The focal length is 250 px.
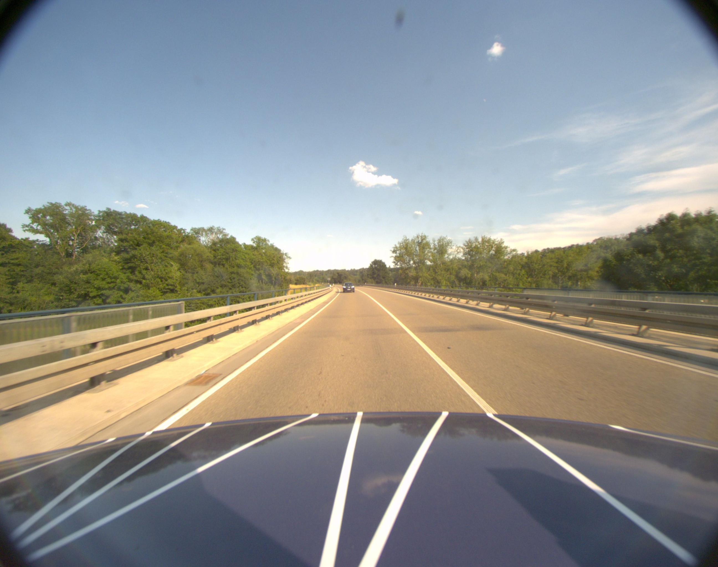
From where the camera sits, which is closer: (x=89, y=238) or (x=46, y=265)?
(x=46, y=265)

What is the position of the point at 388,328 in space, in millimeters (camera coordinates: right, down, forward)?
(1019, 1506, 9050)

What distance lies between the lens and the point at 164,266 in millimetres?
47880

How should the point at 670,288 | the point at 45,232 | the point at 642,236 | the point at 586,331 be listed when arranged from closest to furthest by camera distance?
the point at 586,331, the point at 670,288, the point at 642,236, the point at 45,232

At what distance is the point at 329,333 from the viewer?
8.50m

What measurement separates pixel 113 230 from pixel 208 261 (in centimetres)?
2177

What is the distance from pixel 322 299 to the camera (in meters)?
24.1

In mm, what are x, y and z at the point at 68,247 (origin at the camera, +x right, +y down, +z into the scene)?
(-68215, -9142, 58843)

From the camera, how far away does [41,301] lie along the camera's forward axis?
4168 centimetres

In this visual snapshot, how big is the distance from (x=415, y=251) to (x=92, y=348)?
7520 cm

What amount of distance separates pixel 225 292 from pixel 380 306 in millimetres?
42812

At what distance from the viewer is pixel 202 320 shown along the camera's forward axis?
19.0ft

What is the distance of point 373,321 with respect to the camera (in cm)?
1084

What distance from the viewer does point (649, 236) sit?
2351cm

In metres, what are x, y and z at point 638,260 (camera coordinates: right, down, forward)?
(23.91, -2.18, 21.66)

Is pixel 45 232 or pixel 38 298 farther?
pixel 45 232

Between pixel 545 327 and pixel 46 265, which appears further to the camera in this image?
pixel 46 265

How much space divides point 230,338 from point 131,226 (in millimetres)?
85322

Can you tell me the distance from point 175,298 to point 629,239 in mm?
63421

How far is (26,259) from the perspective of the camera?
2321 inches

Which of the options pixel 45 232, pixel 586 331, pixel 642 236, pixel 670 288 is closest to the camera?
pixel 586 331

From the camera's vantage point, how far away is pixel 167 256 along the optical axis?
2009 inches

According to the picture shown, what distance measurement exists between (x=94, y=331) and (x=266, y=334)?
161 inches
